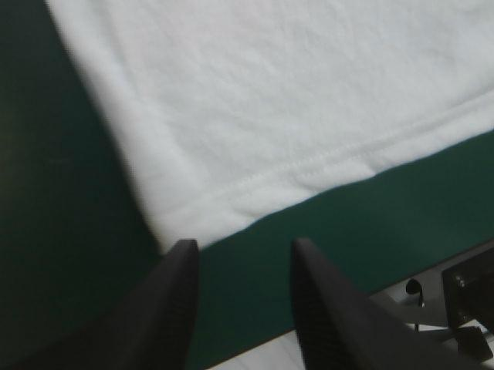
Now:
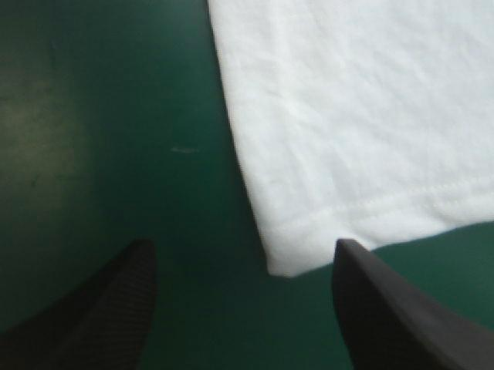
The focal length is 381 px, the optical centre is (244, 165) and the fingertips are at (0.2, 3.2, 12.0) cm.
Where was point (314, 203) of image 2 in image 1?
[194, 191]
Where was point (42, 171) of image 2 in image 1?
out of view
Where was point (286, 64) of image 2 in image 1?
[142, 72]
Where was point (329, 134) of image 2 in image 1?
[196, 129]
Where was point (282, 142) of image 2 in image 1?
[153, 141]
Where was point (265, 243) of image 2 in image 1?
[153, 231]
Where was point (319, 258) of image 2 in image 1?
[204, 239]
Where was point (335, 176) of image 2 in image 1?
[208, 165]
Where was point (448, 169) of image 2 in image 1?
[305, 147]
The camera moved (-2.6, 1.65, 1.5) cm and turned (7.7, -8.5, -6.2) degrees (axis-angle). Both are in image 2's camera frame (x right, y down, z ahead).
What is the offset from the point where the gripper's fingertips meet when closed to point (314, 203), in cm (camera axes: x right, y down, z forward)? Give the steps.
Match in image 1: (194, 191)
Lens distortion: small
Corrected for the turn = (194, 191) rotated by (-7.7, 8.5, 6.2) degrees = (245, 240)
Parallax in x = 245 - 314 = -69 px
Pixels from centre = 245 - 244 = 1 px
Depth = (focal length * move right - pixels from centre * move ahead) / parallax = (381 * (-2.6) - 1 * 1.5) / (-69) = (-990.6 - 1.5) / (-69) = -992.1 / (-69) = 14.4 cm
Right of the camera = (x - centre x) * depth / focal length = (314 - 244) * 14.4 / 381 = 2.6 cm
Down from the camera = (y - centre y) * depth / focal length = (203 - 165) * 14.4 / 381 = 1.4 cm
Offset = (right, down, depth) - fingertips = (2.6, 1.4, 14.4) - (0.2, 3.2, 12.0) = (2.4, -1.8, 2.4) cm
Between the fingers? no
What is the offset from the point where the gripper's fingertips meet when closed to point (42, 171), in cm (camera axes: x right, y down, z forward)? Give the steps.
Match in image 1: out of view, so can't triangulate
Depth ~ 12.8 cm
Right of the camera = (x - centre x) * depth / focal length = (42 - 244) * 12.8 / 381 = -6.8 cm
Down from the camera = (y - centre y) * depth / focal length = (171 - 165) * 12.8 / 381 = 0.2 cm
Offset = (right, down, depth) - fingertips = (-6.8, 0.2, 12.8) - (0.2, 3.2, 12.0) = (-7.0, -3.0, 0.8) cm
Between the fingers? no
